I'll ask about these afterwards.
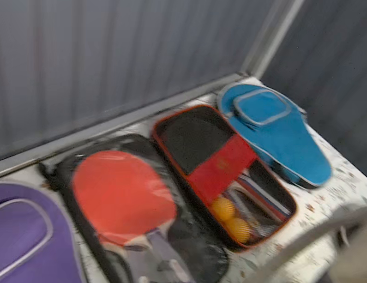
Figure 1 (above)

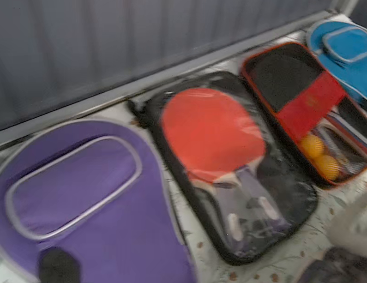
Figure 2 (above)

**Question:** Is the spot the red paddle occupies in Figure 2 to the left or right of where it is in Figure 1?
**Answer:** right

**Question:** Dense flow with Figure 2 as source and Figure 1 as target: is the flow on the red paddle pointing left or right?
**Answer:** left

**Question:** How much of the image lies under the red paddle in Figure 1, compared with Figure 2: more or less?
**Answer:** less

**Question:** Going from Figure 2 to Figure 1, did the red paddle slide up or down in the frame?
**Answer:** down

